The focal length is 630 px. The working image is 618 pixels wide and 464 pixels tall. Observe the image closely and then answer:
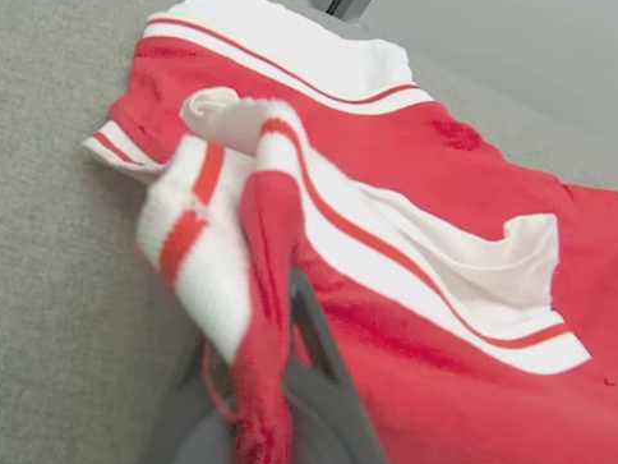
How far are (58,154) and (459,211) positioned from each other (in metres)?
0.173

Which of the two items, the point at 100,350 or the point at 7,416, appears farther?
the point at 100,350

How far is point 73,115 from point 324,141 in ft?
0.338

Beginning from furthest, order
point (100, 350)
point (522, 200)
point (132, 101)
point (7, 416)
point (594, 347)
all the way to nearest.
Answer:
1. point (522, 200)
2. point (594, 347)
3. point (132, 101)
4. point (100, 350)
5. point (7, 416)

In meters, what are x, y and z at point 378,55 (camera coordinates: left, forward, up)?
(-0.036, 0.335, 0.093)

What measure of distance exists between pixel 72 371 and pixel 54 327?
0.046ft

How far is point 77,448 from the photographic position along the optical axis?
0.157m

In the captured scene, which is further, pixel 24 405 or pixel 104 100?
pixel 104 100

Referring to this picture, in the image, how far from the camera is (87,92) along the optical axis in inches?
9.31

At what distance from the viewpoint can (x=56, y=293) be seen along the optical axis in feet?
0.587

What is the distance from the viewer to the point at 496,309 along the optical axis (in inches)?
9.70

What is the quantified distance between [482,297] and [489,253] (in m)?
0.025

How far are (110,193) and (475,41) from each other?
2.161 feet

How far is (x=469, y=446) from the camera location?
0.573 feet

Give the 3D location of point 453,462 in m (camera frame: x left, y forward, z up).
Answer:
(-0.040, 0.173, -0.063)

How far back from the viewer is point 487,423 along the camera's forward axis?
0.178m

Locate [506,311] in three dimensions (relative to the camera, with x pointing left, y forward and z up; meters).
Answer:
(-0.077, 0.251, -0.031)

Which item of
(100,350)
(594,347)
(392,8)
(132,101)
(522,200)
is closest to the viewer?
(100,350)

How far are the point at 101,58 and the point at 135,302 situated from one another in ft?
0.385

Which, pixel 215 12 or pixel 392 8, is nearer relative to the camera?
pixel 215 12

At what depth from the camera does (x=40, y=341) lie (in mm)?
168

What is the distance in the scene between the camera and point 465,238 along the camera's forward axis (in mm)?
256

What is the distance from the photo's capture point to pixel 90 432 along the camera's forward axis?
0.161m
